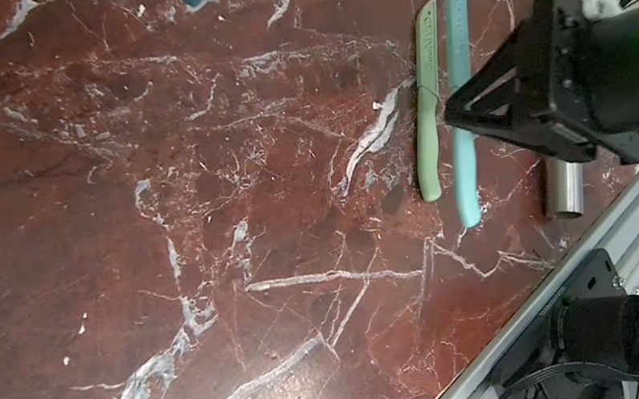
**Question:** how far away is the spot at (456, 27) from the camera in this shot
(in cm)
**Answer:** Approximately 47.6 cm

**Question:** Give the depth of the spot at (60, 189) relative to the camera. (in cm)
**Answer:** Approximately 28.1 cm

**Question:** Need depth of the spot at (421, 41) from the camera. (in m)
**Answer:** Approximately 0.447 m

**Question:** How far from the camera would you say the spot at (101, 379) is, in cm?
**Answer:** Approximately 27.6 cm

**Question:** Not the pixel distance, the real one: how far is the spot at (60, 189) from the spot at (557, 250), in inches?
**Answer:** Approximately 16.7 in

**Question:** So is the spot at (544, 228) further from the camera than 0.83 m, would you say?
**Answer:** No

